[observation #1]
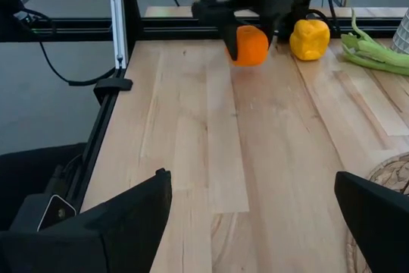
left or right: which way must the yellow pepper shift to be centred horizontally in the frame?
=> left
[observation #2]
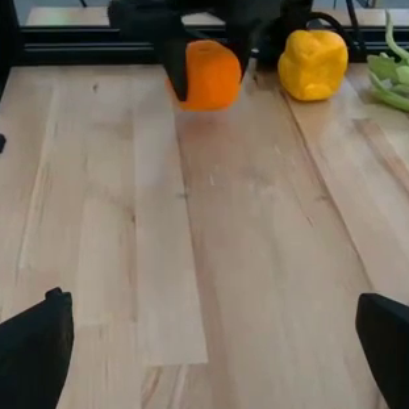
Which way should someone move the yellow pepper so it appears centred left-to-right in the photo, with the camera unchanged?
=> left
